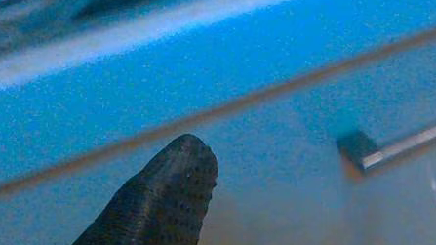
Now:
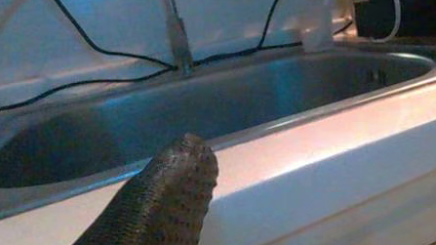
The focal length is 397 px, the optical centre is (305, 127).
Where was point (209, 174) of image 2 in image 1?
on the gripper
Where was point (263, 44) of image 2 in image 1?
out of view
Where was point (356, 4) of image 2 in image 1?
out of view
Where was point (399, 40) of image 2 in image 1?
out of view
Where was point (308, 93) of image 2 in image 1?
out of view
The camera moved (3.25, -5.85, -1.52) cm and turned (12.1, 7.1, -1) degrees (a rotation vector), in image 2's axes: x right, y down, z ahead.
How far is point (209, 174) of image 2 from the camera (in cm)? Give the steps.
In image 1: it moves with the camera, so can't triangulate
Depth by eye ≈ 9.5 cm
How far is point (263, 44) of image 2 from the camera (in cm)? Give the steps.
In image 1: out of view, so can't triangulate
Depth by eye ≈ 74.8 cm
